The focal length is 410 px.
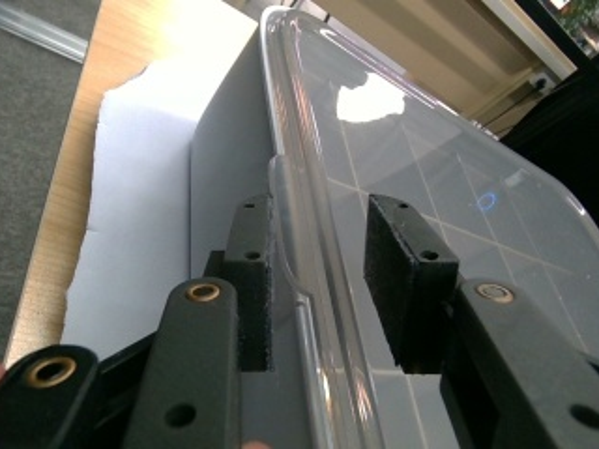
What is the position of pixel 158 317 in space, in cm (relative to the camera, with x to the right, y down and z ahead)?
(-5.6, 3.6, 15.7)

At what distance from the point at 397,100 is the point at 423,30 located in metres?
1.562

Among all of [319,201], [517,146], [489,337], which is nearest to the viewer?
[489,337]

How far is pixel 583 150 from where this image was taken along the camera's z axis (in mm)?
1464

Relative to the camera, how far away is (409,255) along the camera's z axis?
8.2 cm

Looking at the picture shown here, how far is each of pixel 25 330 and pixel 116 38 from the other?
0.619 feet

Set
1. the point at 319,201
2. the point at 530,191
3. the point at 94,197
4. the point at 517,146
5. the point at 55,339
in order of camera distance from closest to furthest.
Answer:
the point at 319,201, the point at 55,339, the point at 94,197, the point at 530,191, the point at 517,146

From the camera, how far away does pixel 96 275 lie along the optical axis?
0.490 feet

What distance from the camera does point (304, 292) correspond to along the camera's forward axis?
8.9 cm

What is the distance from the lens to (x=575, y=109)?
4.691ft

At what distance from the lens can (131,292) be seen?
15.5cm

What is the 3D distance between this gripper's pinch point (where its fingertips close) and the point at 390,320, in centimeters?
3.1

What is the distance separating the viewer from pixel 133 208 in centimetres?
17.4

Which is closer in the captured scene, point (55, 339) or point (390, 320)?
point (390, 320)

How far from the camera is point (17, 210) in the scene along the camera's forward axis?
77.3 centimetres

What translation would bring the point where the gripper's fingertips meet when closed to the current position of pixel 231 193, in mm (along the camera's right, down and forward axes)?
(-30, -18, 37)

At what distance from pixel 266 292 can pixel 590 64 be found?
168.0 centimetres

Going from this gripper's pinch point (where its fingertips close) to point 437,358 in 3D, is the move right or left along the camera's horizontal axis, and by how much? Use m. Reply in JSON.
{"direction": "right", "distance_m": 0.024}

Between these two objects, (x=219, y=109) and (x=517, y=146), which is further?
(x=517, y=146)

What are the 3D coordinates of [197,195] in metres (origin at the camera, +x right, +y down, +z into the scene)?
(-0.046, -0.013, 0.180)

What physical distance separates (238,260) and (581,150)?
1.732m

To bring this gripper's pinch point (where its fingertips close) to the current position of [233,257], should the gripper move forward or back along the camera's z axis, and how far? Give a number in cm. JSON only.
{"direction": "back", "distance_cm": 3.4}

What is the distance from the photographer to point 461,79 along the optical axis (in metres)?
1.788

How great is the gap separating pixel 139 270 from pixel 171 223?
29 millimetres

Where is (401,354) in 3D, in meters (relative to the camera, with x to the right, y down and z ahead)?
(0.021, 0.027, 0.085)

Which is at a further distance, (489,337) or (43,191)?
(43,191)

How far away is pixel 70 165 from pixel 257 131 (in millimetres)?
104
